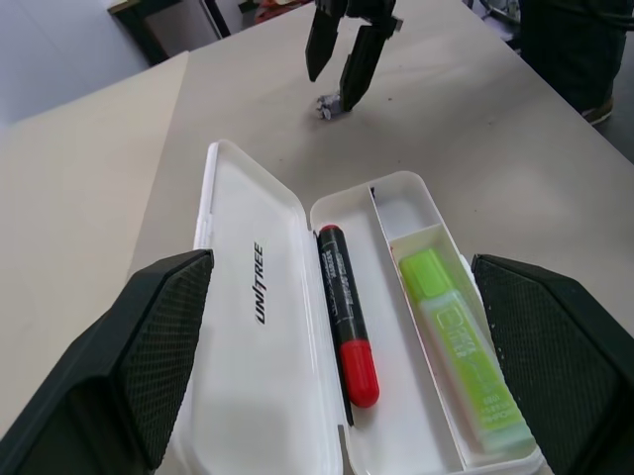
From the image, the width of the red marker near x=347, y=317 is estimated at 0.7 inches.
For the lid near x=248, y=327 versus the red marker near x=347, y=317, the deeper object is the red marker.
